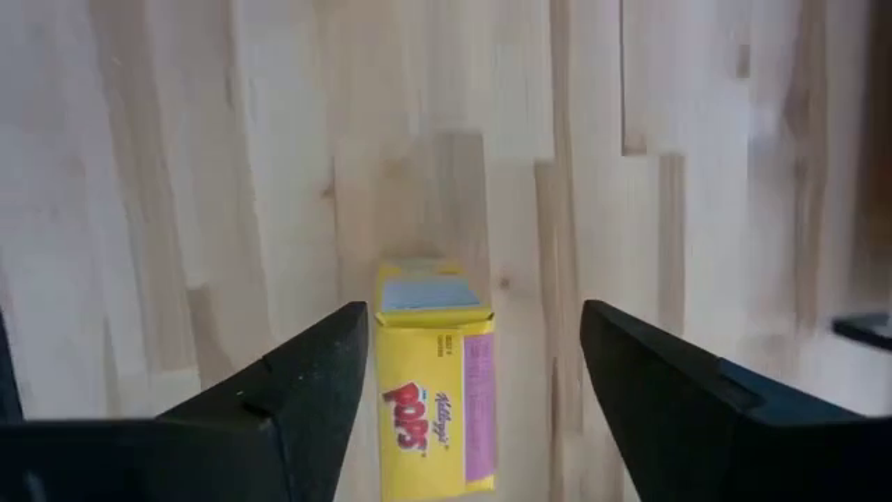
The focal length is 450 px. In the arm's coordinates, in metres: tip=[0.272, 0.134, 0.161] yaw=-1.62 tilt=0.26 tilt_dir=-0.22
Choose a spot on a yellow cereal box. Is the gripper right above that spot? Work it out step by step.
Yellow cereal box: pixel (432, 315)
Spot straight below the gripper: (450, 248)
Gap right in the picture: about -0.014 m
Gap up in the picture: about -0.010 m
Picture right, in the arm's axes = (cos(yaw), sin(yaw)) = (cos(-1.62), sin(-1.62)) = (-0.049, -0.999)
Picture up, in the arm's axes = (-sin(yaw), cos(yaw)) = (0.999, -0.049)
Move = gap right * picture right + gap up * picture up = -0.014 * (-0.049, -0.999) + (-0.010) * (0.999, -0.049) = (-0.009, 0.014) m
Target = tip + move = (0.272, 0.134) + (-0.009, 0.014) = (0.263, 0.148) m
Length of the move = sqrt((-0.009)^2 + 0.014^2) = 0.017 m
Lined up (within 0.02 m)? 0.017 < 0.02, so yes
